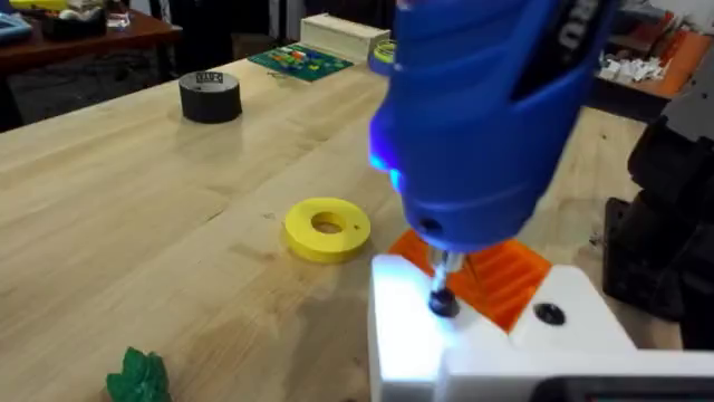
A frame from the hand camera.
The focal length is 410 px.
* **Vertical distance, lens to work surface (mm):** 283
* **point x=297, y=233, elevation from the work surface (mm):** 16
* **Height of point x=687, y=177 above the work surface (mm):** 127
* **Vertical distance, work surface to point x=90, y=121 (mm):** 0
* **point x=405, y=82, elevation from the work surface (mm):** 253
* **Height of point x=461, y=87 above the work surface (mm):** 256
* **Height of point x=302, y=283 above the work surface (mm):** 0
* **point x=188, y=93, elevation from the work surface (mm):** 40
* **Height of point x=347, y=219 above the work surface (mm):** 16
